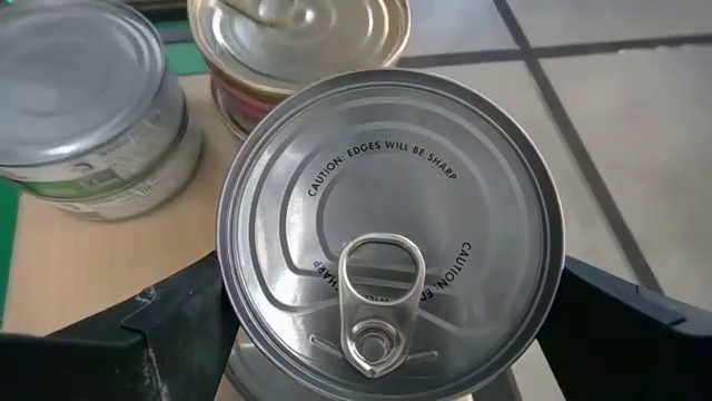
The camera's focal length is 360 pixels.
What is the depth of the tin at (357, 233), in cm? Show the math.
Real size ≈ 8.5 cm
Edge pixels: (217, 232), (563, 236)
Size in pixels = √((563 - 217)² + (236 - 232)²) = 346 px
Distance = focal length × real size / size in pixels = 360 × 8.5 / 346 = 8.8 cm
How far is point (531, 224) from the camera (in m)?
0.09
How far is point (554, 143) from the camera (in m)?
1.22
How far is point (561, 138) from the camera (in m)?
1.23
